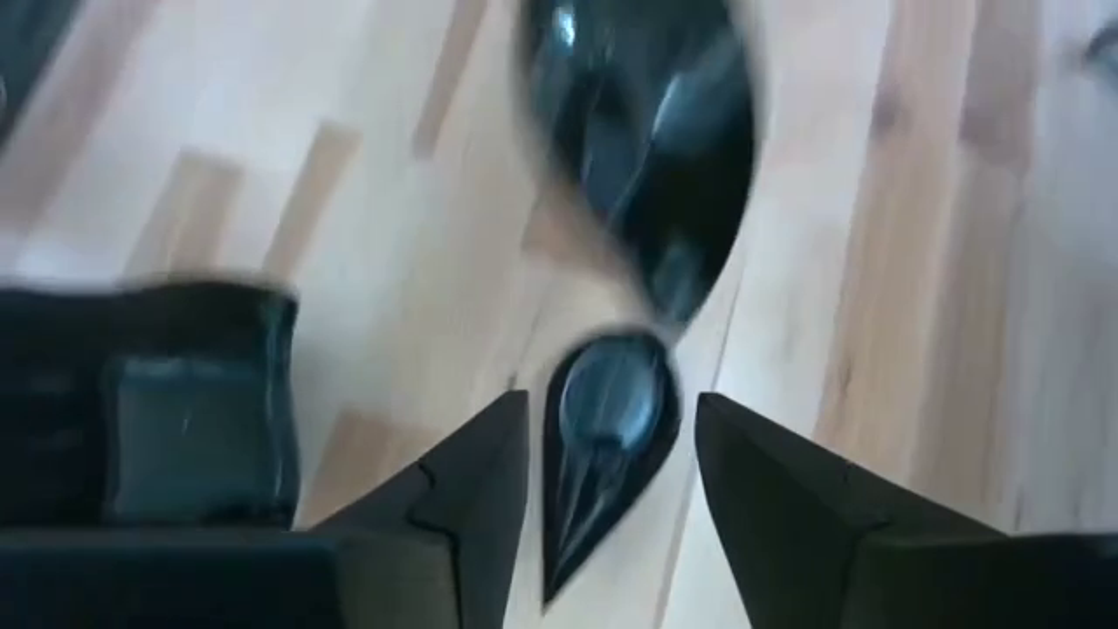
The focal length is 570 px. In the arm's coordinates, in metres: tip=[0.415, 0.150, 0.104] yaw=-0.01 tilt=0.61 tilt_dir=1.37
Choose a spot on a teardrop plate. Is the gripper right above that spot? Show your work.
Teardrop plate: at (601, 420)
Spot straight below the gripper: (557, 432)
Offset right in the image ≈ 0.016 m
Offset up in the image ≈ 0.004 m
Image right, in the arm's axes = (cos(yaw), sin(yaw)) = (cos(-0.01), sin(-0.01)) = (1.000, -0.010)
Image up, in the arm's axes = (-sin(yaw), cos(yaw)) = (0.010, 1.000)
Move = offset right × image right + offset up × image up = 0.016 × (1.000, -0.010) + 0.004 × (0.010, 1.000) = (0.016, 0.004) m
Goal = tip + move = (0.415, 0.150) + (0.016, 0.004) = (0.431, 0.154) m
Distance to move = √(0.016² + 0.004²) = 0.016 m
Lined up (within 0.02 m)? 0.016 < 0.02, so yes
